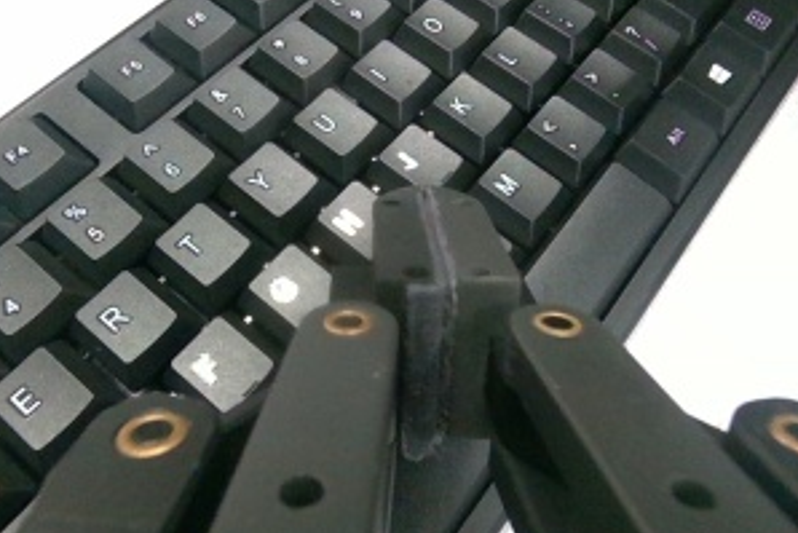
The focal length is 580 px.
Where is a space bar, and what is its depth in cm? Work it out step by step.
Position in the image: (587, 261)
Edges: (565, 224), (631, 270)
Size in pixels = √((631 − 565)² + (270 − 224)²) = 80 px
Real size ≈ 1.6 cm
Depth = focal length × real size ÷ size in pixels = 580 × 1.6 ÷ 80 = 11.6 cm
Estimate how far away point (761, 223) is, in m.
0.14
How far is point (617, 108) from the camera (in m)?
0.13
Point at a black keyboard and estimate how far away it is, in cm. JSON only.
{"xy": [89, 269], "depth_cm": 10.7}
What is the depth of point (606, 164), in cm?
12.8
